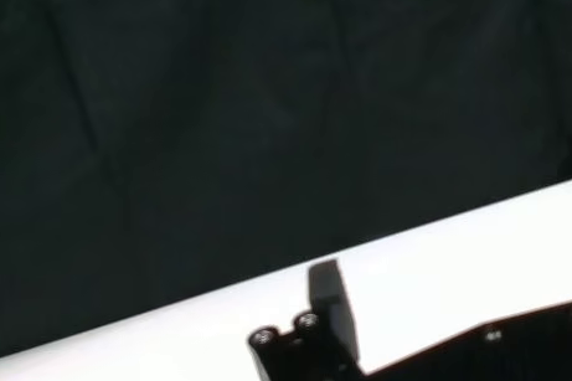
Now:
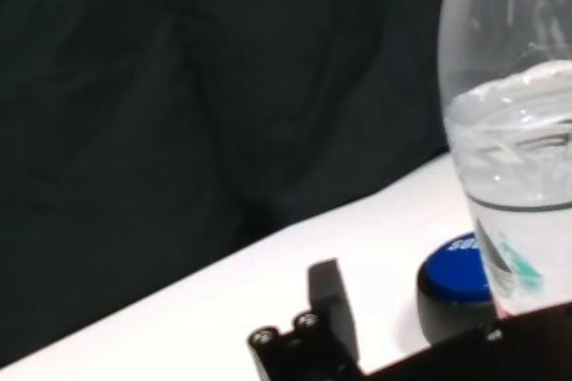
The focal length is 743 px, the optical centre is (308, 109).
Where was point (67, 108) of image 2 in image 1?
[426, 37]
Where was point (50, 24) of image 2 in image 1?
out of view
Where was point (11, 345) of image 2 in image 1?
[364, 228]
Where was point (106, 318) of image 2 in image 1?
[439, 220]
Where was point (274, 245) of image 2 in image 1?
out of view
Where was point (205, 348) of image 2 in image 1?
[533, 257]
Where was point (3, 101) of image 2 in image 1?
[378, 27]
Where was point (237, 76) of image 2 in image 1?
out of view
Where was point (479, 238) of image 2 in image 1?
out of view
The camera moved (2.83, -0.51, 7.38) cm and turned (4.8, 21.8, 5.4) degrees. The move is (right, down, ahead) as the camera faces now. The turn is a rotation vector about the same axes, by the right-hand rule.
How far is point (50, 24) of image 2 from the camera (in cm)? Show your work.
Same point in image 1: out of view, so can't triangulate
Depth by eye ≈ 49.5 cm
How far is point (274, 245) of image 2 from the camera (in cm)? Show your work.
Same point in image 1: out of view, so can't triangulate
Depth by eye ≈ 58.7 cm
